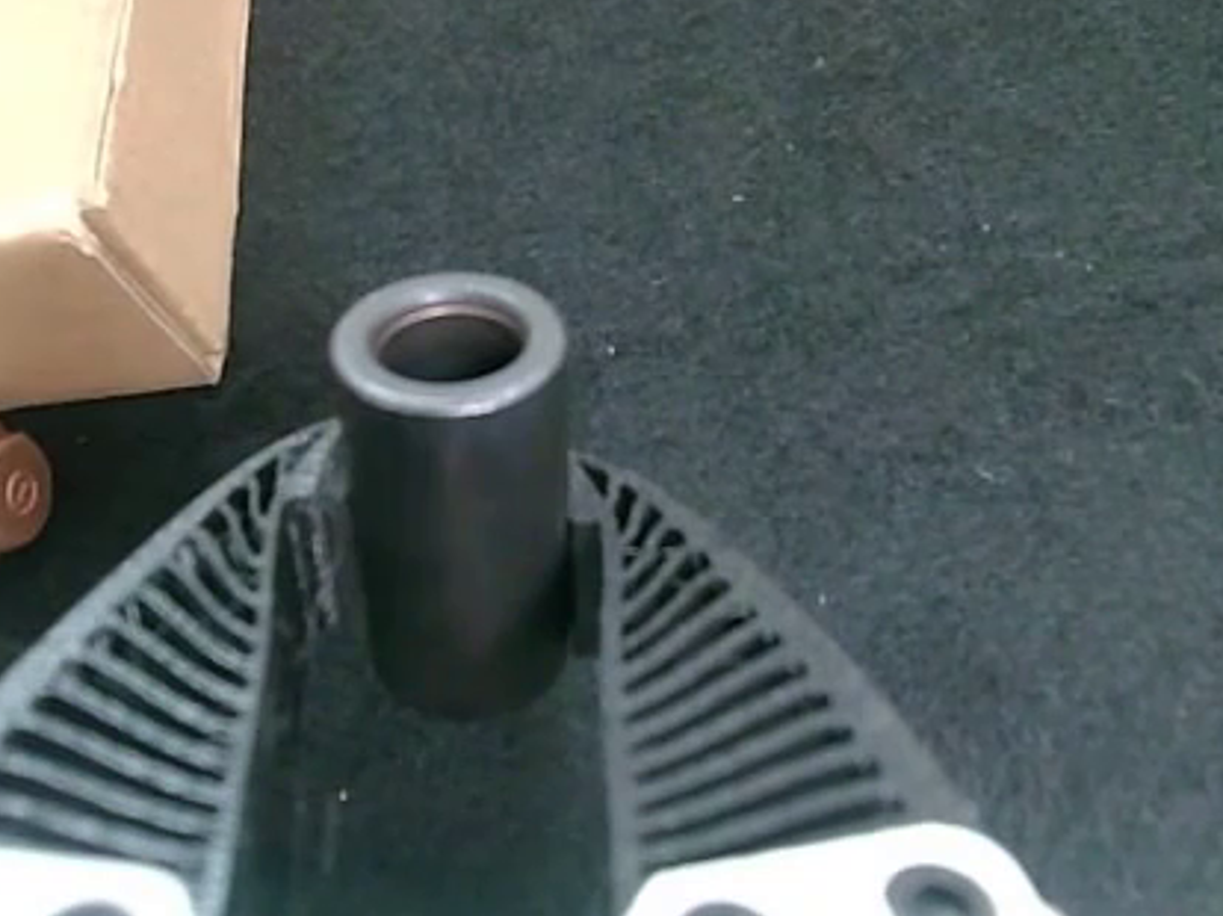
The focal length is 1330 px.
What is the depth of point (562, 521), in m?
0.114
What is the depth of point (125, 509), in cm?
17.4
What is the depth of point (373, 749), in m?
0.153
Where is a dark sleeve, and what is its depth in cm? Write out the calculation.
Position in the image: (444, 565)
Edge pixels: (350, 510), (569, 480)
Size in pixels = sqrt((569 - 350)^2 + (510 - 480)^2) = 221 px
Physical size: about 1.8 cm
Depth = focal length * physical size / size in pixels = 1330 * 1.8 / 221 = 10.8 cm
